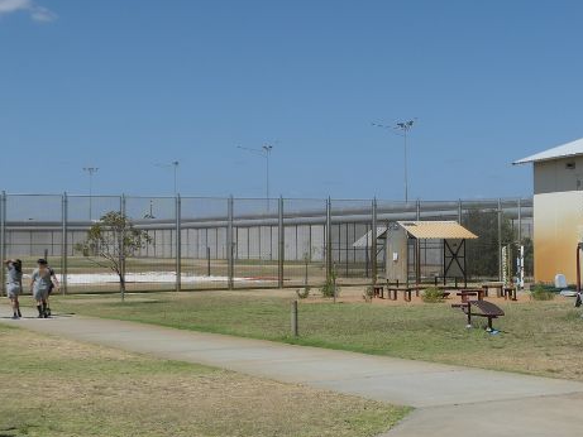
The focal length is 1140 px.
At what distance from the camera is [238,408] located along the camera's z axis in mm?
12307

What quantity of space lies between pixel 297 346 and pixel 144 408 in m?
7.53

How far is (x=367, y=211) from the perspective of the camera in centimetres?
5251

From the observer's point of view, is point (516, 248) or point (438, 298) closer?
point (438, 298)

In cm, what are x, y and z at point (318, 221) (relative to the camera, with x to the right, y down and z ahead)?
(128, 15, 5446)

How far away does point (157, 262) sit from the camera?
55083mm

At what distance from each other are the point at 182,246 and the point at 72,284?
16.1ft

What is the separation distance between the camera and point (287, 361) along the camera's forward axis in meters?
17.1

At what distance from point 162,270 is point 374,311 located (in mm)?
27579

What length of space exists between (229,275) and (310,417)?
34.6 meters

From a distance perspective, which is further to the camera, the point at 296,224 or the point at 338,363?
the point at 296,224

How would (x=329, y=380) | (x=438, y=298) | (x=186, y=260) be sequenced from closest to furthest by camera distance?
(x=329, y=380) < (x=438, y=298) < (x=186, y=260)

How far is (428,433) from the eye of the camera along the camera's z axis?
34.0 ft

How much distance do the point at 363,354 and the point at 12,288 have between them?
572 inches

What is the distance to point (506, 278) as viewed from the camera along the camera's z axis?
150 ft

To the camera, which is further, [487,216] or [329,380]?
[487,216]

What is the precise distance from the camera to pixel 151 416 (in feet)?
39.1

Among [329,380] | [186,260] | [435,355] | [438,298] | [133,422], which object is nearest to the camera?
[133,422]

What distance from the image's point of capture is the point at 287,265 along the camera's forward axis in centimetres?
5869

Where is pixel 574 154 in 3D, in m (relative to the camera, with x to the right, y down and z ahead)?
(11.03, -2.49, 43.72)

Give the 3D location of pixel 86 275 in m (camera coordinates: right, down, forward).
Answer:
(-10.13, 2.86, 58.24)

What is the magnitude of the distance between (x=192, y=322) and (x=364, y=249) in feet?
86.5

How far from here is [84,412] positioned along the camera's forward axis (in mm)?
12173
